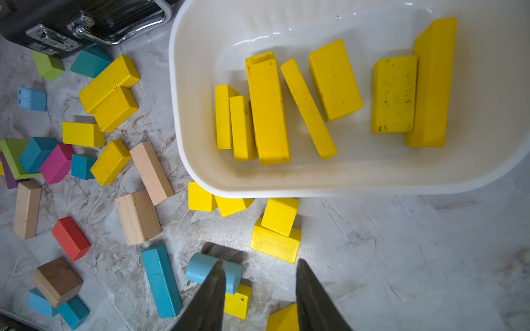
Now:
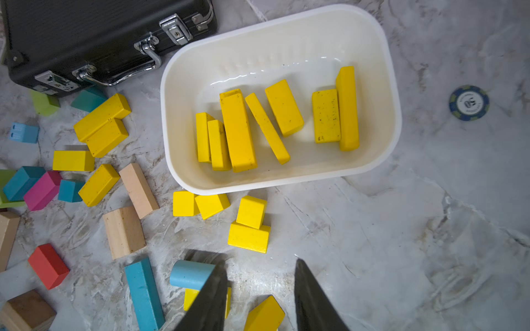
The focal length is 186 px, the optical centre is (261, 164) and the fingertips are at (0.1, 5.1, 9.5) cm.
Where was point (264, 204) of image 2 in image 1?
[296, 207]
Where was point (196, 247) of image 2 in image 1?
[214, 240]
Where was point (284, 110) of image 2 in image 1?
[336, 86]
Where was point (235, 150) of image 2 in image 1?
[263, 139]
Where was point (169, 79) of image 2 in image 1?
[179, 38]
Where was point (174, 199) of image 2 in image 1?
[190, 189]
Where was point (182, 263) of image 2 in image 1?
[198, 257]
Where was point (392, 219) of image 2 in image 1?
[465, 242]
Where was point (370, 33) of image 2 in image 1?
out of view
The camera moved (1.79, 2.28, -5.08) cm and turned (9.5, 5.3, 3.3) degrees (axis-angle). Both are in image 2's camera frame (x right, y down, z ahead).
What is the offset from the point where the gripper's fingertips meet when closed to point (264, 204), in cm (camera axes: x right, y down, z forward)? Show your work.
Match in image 1: (296, 207)
Lens distortion: small
Corrected for the turn = (296, 207) rotated by (-9.5, -5.3, -3.3) degrees = (283, 239)
Parallax in y = 239 − 204 = 35 px
Pixels from centre = 239 − 164 = 75 px
Depth = (focal length × move down − pixels from centre × move ahead) ÷ parallax = (186 × 2.28 − 75 × (-5.08)) ÷ 35 = (424.08 − (-381)) ÷ 35 = 805.08 ÷ 35 = 23.0 cm
Right of the camera ≈ 0.4 cm
Down from the camera ≈ 4.6 cm
From the fingertips = (right, down, depth) − fingertips = (0.4, 4.6, 23.0) − (0.1, 5.1, 9.5) = (0.3, -0.5, 13.5) cm
Is that point where the fingertips would close? no
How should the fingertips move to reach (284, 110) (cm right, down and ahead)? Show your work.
Match in image 1: (336, 86)
Lens distortion: small
Corrected for the turn = (336, 86) rotated by (-9.5, -5.3, -3.3) degrees = (310, 119)
Parallax in x = 310 − 284 = 26 px
Pixels from centre = 310 − 261 = 49 px
Depth = (focal length × move right − pixels from centre × move ahead) ÷ parallax = (186 × 1.79 − 49 × (-5.08)) ÷ 26 = (332.94 − (-248.92)) ÷ 26 = 581.86 ÷ 26 = 22.4 cm
Right of the camera ≈ 2.9 cm
Down from the camera ≈ -6.1 cm
From the fingertips = (right, down, depth) − fingertips = (2.9, -6.1, 22.4) − (0.1, 5.1, 9.5) = (2.8, -11.2, 12.9) cm
Is that point where the fingertips would close? no
